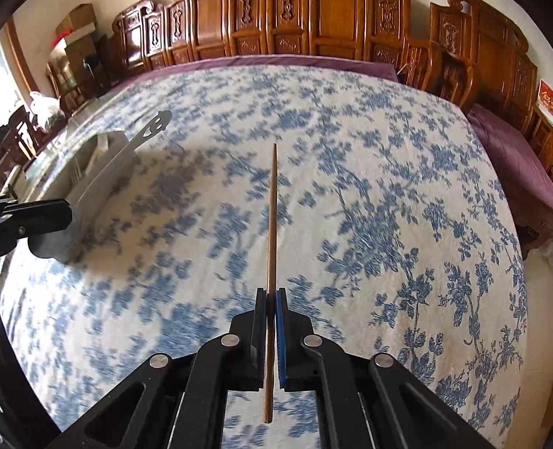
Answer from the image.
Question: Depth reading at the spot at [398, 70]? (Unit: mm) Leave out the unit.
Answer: 749

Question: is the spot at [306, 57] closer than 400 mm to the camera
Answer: no

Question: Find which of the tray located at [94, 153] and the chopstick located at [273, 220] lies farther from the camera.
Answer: tray

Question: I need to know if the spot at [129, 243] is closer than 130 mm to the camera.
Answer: no

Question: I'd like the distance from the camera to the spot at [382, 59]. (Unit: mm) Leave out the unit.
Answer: 783

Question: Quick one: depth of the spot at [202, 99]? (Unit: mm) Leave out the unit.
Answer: 390

